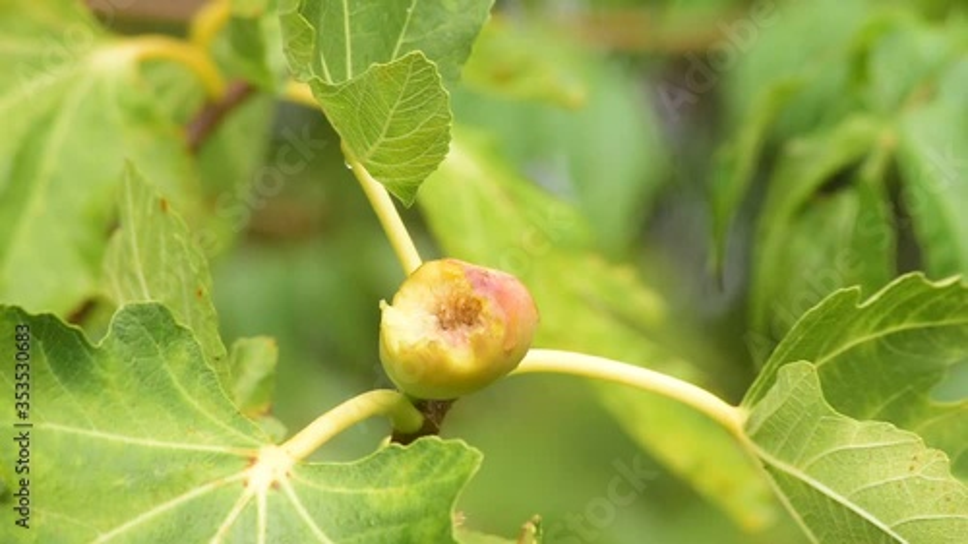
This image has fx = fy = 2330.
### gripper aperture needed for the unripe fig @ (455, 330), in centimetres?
Around 3.8 centimetres across.

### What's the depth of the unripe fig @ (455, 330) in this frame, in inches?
It's about 21.8 inches away.

